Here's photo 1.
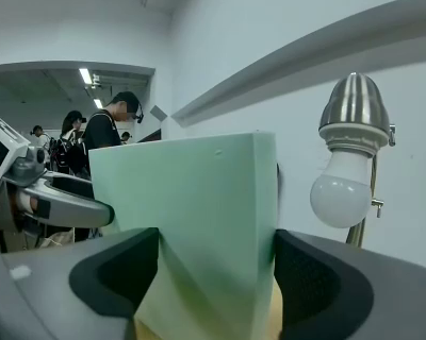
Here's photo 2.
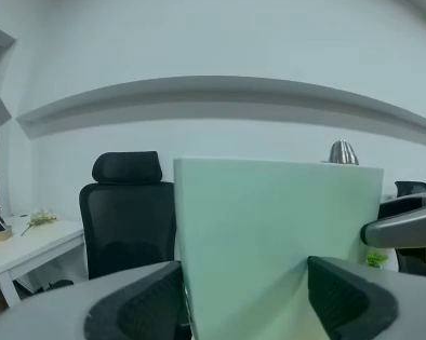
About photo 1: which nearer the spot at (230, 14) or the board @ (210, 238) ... The board @ (210, 238)
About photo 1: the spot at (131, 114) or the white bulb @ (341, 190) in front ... The white bulb @ (341, 190)
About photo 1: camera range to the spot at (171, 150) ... 0.082 metres
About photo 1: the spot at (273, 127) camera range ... 0.810 metres
